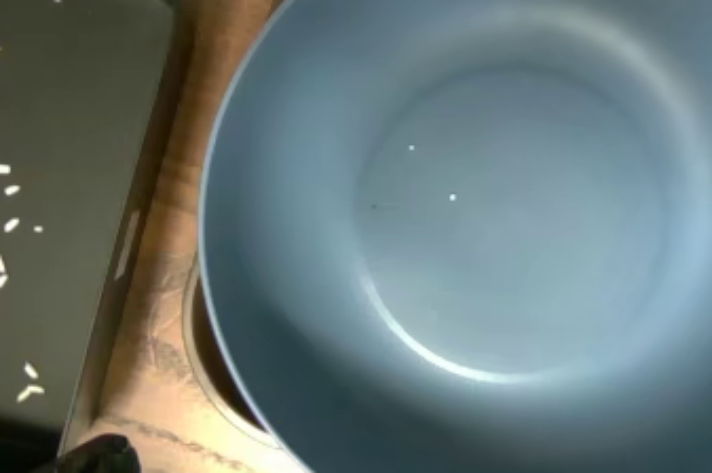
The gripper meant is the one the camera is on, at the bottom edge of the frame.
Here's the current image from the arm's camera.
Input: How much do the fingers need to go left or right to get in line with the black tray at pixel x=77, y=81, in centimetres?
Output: 13 cm to the left or so.
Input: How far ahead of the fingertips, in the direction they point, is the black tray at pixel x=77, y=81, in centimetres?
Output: That'd be 16 cm.
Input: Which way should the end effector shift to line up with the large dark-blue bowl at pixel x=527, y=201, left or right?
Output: Right, judging by the image.
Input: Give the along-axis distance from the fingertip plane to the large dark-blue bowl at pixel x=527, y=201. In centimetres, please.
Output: 16 cm ahead.
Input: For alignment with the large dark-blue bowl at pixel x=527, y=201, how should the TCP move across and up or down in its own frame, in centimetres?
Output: You'd move 3 cm to the right and 3 cm down.
